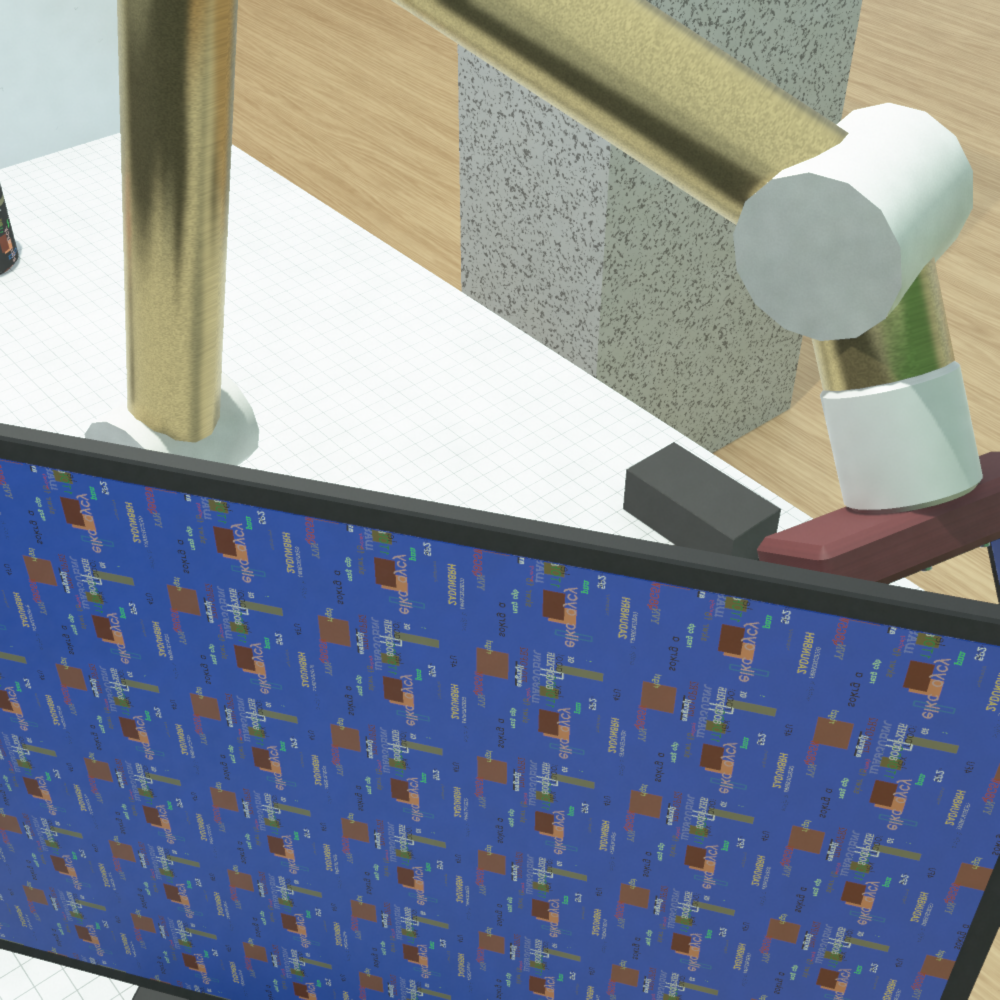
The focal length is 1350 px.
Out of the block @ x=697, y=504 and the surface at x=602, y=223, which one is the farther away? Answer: surface at x=602, y=223
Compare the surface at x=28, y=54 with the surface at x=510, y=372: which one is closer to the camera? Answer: surface at x=510, y=372
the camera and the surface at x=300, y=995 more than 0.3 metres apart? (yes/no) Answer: yes
